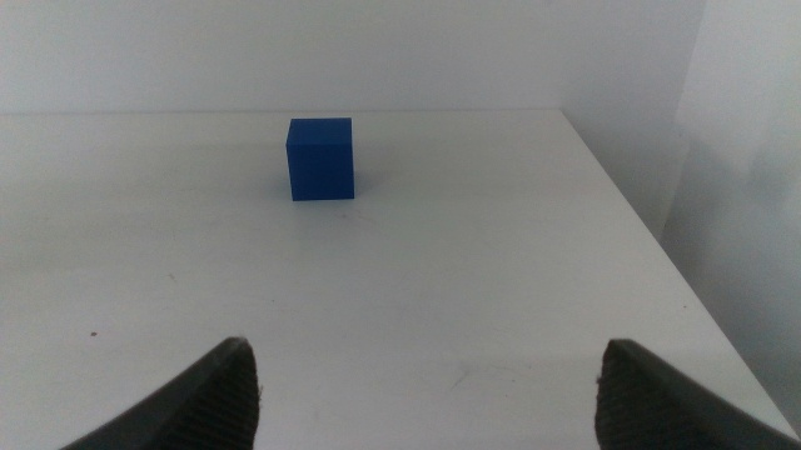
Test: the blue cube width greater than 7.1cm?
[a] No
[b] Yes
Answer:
[a] No
